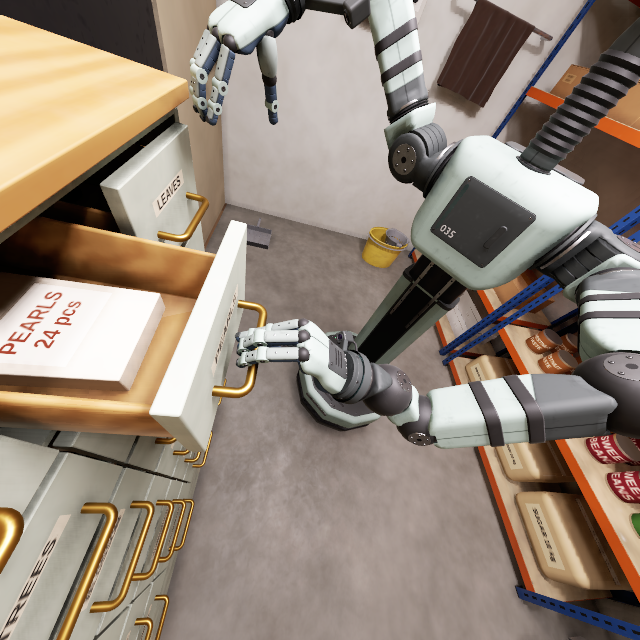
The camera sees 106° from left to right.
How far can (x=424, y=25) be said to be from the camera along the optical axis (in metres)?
1.377

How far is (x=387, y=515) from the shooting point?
114.1 cm

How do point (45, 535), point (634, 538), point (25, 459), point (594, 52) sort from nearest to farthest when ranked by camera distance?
point (25, 459), point (45, 535), point (634, 538), point (594, 52)

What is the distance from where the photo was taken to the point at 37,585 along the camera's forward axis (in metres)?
0.218

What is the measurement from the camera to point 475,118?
5.607ft

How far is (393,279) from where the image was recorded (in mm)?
2243

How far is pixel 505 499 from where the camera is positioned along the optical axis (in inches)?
48.66

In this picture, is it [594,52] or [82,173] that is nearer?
[82,173]

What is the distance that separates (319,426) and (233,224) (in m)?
1.250

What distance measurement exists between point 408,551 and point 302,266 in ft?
6.054

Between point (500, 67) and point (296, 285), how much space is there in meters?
1.825

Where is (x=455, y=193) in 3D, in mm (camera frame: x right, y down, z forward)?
(277, -259, 488)

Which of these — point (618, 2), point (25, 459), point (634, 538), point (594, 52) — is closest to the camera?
point (25, 459)

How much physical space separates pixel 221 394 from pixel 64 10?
101.1 cm

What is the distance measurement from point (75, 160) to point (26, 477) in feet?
0.824

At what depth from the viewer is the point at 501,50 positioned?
137.7 cm

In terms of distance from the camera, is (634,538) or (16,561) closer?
(16,561)

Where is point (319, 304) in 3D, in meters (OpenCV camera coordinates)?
(-0.004, -0.118, 1.809)

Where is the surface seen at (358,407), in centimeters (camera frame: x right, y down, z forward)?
(18.7, 42.4, 115.5)

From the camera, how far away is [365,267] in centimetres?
223.4

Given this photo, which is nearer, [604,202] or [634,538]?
[634,538]

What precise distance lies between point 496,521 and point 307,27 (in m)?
2.944

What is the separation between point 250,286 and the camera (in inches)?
68.07
